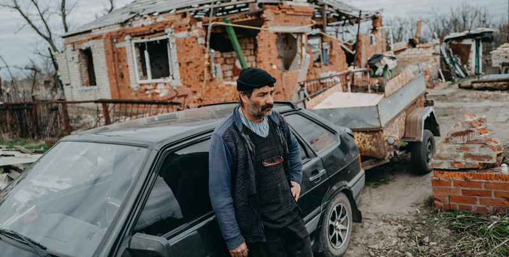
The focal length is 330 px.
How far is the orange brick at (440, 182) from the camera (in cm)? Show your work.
Opposite edges: (431, 182), (451, 183)
Physical size ≈ 22.6 cm
Apparent size = √((451 − 431)² + (183 − 182)²) = 20 px
Distance = focal length × physical size / apparent size = 330 × 22.6 / 20 = 372.9 cm
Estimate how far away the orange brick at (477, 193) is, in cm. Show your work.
Opposite edges: (461, 192), (494, 193)
Physical size ≈ 34.7 cm
Apparent size = √((494 − 461)² + (193 − 192)²) = 33 px
Distance = focal length × physical size / apparent size = 330 × 34.7 / 33 = 347.0 cm
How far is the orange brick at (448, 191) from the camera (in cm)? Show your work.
Opposite edges: (432, 190), (460, 190)
Physical size ≈ 31.3 cm
Apparent size = 460 − 432 = 28 px
Distance = focal length × physical size / apparent size = 330 × 31.3 / 28 = 368.9 cm
